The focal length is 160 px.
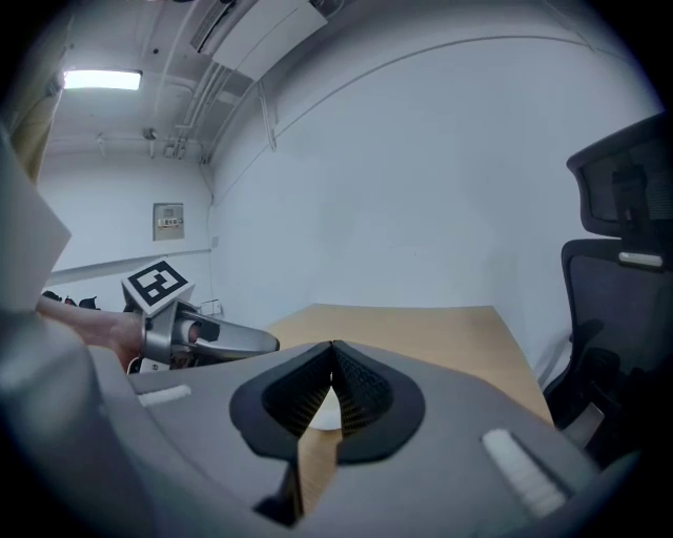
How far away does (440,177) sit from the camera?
0.558 meters

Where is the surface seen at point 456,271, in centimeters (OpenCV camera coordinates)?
(50.6, 2.0, 57.1)

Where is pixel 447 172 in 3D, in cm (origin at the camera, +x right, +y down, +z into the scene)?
(47.5, -40.0, 53.6)

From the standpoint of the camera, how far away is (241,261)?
165.5cm

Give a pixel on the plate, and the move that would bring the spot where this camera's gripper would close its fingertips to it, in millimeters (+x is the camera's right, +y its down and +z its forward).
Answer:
(324,413), offset (-16, 250, 153)

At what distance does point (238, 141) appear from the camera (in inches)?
61.08

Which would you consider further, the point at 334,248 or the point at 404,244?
the point at 334,248

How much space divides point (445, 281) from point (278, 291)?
1185mm

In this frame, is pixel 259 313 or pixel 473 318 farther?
pixel 259 313

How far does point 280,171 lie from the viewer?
3.680 ft

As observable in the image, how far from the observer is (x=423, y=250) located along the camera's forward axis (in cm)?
64.6

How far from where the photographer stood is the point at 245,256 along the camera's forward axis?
5.176 feet

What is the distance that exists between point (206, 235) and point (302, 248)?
2.215m

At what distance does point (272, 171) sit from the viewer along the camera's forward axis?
1175mm

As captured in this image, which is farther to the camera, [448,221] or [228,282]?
[228,282]

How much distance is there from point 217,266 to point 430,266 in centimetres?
281.8

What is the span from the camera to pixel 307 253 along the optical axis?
104.1 cm

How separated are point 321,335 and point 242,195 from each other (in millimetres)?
1702
